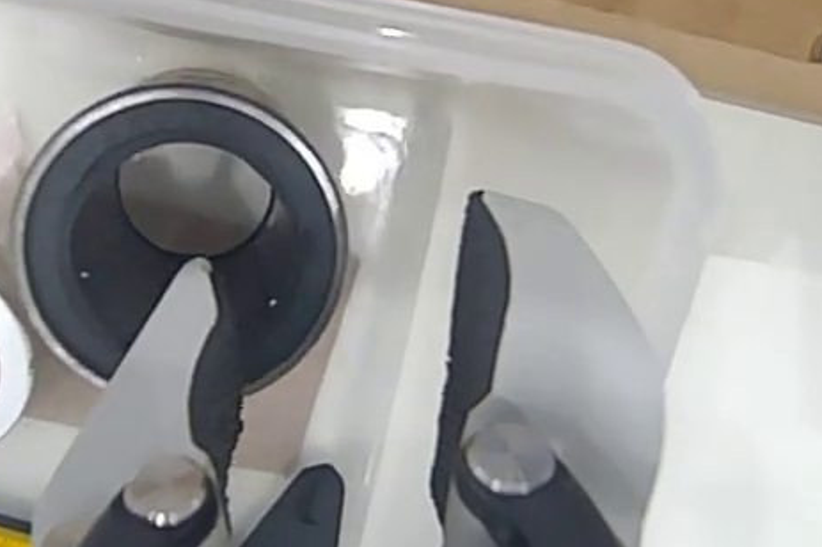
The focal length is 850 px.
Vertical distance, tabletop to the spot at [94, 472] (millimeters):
114
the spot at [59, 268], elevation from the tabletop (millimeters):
75
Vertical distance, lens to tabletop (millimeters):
199
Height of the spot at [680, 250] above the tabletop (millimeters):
94
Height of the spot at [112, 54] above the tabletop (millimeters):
0
